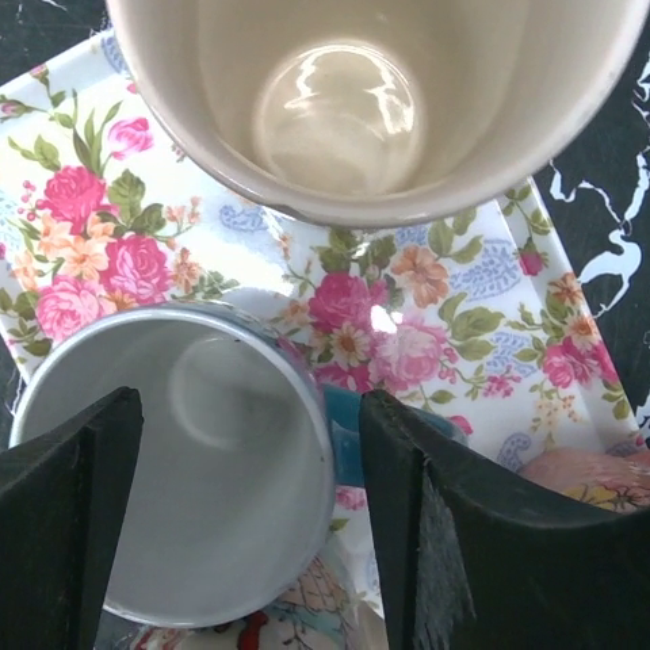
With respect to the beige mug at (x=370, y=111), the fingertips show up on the left side of the frame.
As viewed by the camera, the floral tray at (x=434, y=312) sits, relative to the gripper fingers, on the right.
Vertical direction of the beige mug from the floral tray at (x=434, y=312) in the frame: up
